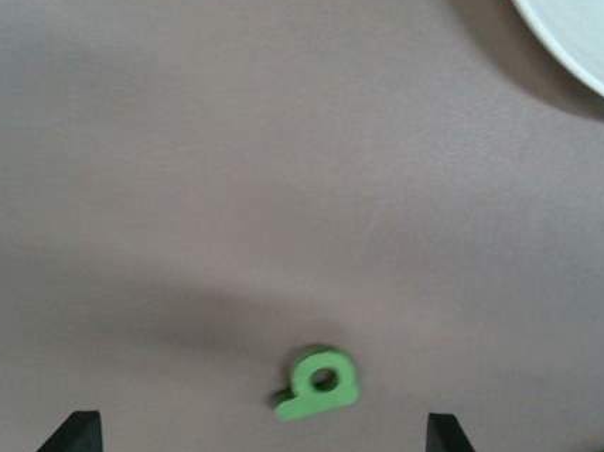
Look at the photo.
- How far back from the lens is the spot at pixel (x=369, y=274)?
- 0.210 m
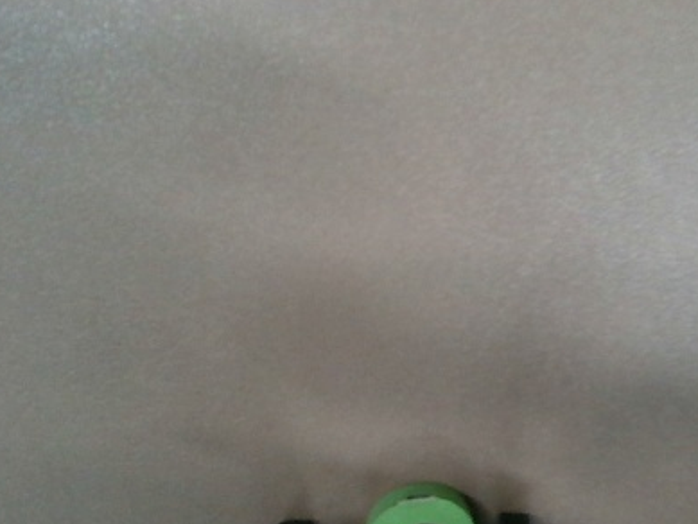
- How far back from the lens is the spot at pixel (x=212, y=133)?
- 0.137 m
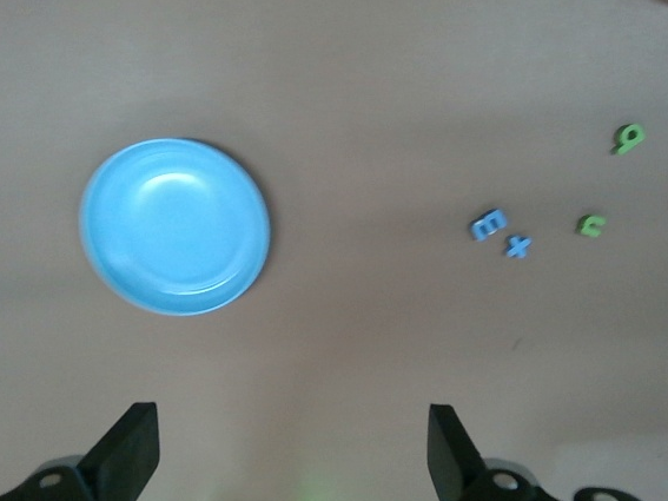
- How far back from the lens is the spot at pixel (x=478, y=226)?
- 0.537 m
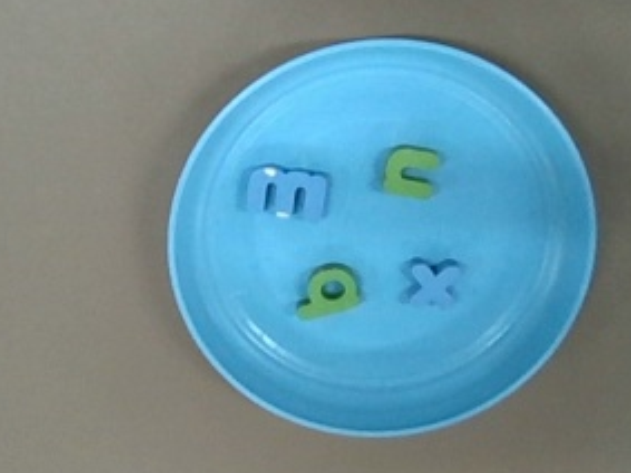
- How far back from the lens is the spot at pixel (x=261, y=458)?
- 0.478 m
